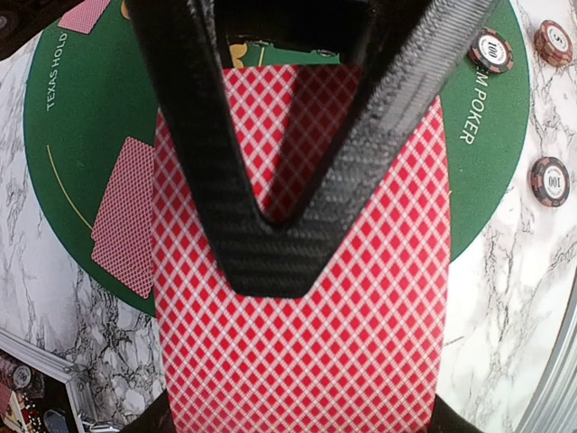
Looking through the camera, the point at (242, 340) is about 2 inches away.
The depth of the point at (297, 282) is 2 inches.
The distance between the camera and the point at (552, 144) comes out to 7 inches.
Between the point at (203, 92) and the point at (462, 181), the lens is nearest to the point at (203, 92).
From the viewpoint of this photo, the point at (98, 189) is 8 inches away.
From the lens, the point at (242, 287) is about 2 inches away.
